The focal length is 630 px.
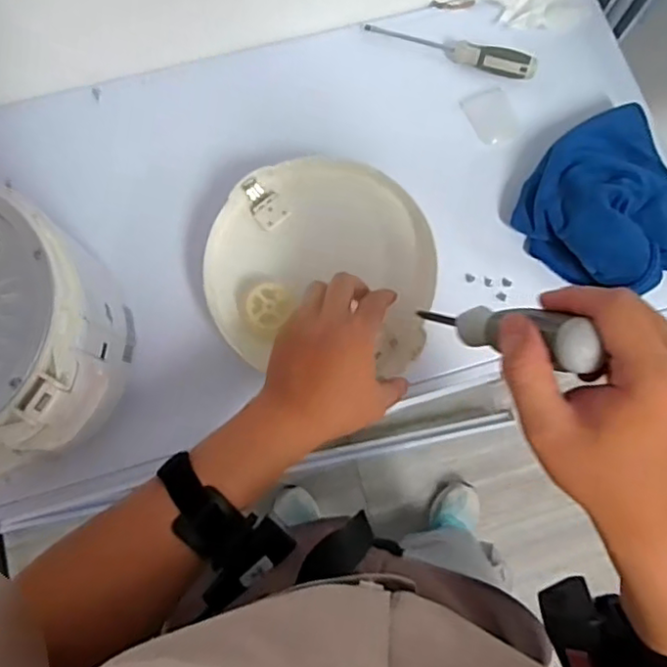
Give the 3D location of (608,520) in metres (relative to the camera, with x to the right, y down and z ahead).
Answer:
(0.135, 0.090, 0.319)

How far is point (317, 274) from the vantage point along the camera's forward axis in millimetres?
580

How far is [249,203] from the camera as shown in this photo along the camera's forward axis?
0.575 m

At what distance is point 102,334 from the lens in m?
0.469

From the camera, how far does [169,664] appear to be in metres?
0.325

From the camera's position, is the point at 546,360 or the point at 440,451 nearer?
the point at 546,360

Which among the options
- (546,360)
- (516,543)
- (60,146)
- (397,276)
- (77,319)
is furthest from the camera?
(516,543)

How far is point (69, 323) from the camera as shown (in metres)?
0.414

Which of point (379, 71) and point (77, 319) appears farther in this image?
point (379, 71)

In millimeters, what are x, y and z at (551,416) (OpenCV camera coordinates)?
(104, 38, 306)

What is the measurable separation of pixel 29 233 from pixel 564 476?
35.1cm

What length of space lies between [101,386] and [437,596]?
0.396 meters

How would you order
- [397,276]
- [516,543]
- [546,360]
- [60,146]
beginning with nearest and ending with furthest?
[546,360] → [397,276] → [60,146] → [516,543]

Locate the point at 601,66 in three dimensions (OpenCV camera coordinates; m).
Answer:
(0.289, -0.288, 0.653)

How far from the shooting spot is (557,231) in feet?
1.921

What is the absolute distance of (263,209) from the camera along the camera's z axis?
57.6 cm

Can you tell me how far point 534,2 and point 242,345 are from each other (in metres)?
0.498

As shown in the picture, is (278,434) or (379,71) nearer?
(278,434)

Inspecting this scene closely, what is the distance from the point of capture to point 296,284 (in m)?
0.580

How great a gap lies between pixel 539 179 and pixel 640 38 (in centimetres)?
91.7

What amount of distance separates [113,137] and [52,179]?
7.6cm

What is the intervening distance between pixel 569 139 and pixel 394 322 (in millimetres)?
261

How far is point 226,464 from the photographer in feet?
1.442
